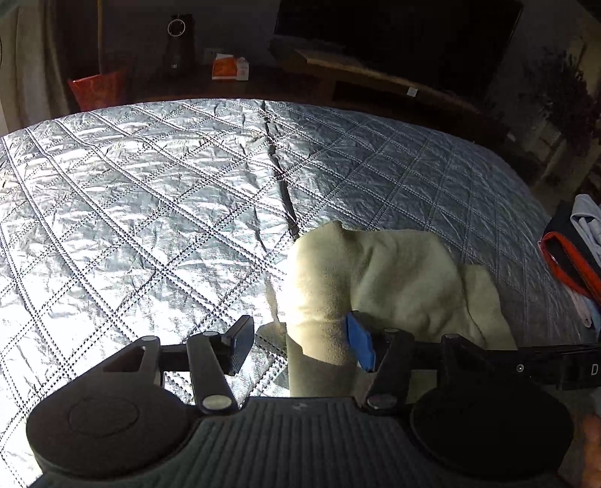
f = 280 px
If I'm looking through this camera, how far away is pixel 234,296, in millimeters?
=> ~177 millimeters
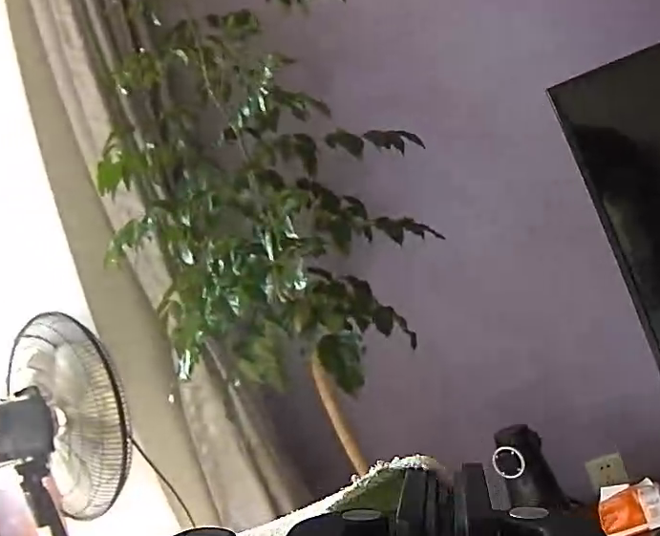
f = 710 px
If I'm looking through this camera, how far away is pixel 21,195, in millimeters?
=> ~1533 millimeters
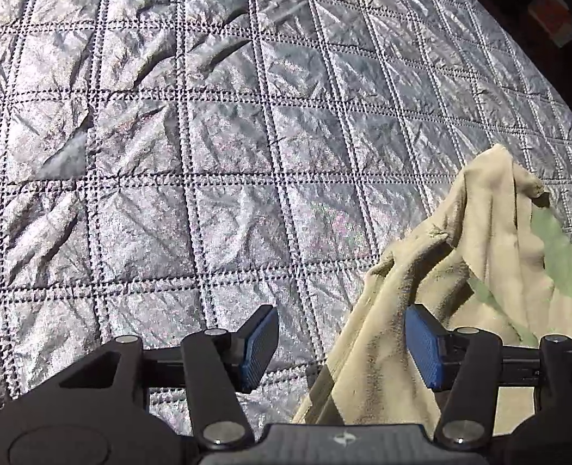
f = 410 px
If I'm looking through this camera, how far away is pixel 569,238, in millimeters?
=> ~314 millimeters
